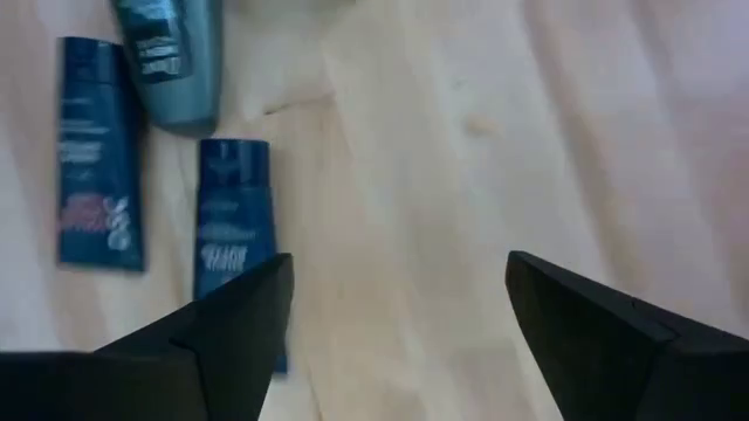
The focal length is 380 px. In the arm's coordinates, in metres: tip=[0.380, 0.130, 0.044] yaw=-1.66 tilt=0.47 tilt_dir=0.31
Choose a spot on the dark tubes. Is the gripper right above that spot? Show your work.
Dark tubes: pixel (100, 170)
Going straight down, the gripper lands at: (421, 262)
Offset right in the image ≈ -0.133 m
Offset up in the image ≈ 0.038 m
Image right, in the arm's axes = (cos(yaw), sin(yaw)) = (cos(-1.66), sin(-1.66)) = (-0.089, -0.996)
Image up, in the arm's axes = (-sin(yaw), cos(yaw)) = (0.996, -0.089)
Move = offset right × image right + offset up × image up = -0.133 × (-0.089, -0.996) + 0.038 × (0.996, -0.089) = (0.050, 0.129) m
New position = tip + move = (0.380, 0.130) + (0.050, 0.129) = (0.430, 0.259) m
Length of the move = √(0.050² + 0.129²) = 0.138 m
Lined up (within 0.02 m)? 0.138 ≥ 0.02, so no
